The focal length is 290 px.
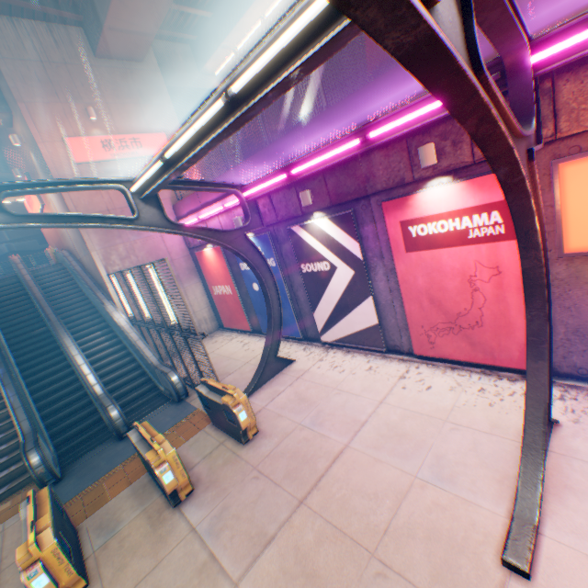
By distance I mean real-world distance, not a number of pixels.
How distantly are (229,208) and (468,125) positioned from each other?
32.0 ft

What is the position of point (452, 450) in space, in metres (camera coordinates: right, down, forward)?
(2.97, 2.94, 5.52)

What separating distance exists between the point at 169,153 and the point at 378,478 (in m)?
7.00

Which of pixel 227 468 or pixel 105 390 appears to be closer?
pixel 227 468

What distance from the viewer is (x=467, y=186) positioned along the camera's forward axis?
5.88m

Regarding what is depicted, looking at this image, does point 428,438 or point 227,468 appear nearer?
point 428,438

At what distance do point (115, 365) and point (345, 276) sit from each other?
32.7 feet

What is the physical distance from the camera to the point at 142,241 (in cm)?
1431

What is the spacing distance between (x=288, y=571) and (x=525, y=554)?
127 inches

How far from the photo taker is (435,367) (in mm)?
7984

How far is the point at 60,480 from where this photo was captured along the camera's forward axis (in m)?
8.16

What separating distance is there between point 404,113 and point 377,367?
6.48 meters

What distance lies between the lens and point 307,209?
909cm

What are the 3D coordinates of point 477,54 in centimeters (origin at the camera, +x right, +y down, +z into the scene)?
(153, -200, 245)

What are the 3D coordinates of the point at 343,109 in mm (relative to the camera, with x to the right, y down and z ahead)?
(1196, -4481, 7152)

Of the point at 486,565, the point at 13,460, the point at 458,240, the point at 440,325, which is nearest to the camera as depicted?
the point at 486,565

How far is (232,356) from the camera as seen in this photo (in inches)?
501

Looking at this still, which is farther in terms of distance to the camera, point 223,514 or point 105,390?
point 105,390

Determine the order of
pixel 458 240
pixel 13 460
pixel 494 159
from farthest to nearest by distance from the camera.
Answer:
pixel 13 460
pixel 458 240
pixel 494 159

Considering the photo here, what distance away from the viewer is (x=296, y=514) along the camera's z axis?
17.3 ft

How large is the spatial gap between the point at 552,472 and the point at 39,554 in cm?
821

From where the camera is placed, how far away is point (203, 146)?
4.69 m

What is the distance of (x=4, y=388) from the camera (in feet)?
31.4
